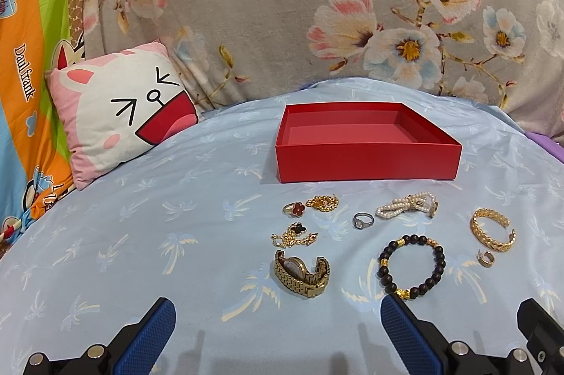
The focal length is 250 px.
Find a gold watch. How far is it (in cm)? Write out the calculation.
Position in the image: (302, 272)
Endpoints: (274, 270), (328, 280)
Apparent size = √((328 - 274)² + (280 - 270)²) = 55 px
Actual size ≈ 4.1 cm
Depth = focal length · actual size / apparent size = 250 · 4.1 / 55 = 18.6 cm
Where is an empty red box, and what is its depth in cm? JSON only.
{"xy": [365, 150], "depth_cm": 26.7}
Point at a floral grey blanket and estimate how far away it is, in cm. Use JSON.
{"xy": [357, 20], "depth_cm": 42.6}
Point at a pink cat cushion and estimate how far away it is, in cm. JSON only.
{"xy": [120, 105], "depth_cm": 42.6}
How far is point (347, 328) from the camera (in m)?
0.147
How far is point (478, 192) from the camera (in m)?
0.243
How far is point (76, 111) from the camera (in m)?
0.373
